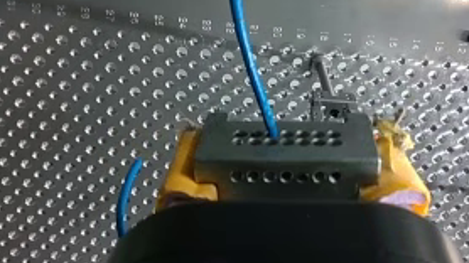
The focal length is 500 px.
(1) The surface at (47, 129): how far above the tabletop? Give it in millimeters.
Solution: Its height is 0 millimeters.
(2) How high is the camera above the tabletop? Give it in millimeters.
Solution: It's 423 millimeters up.
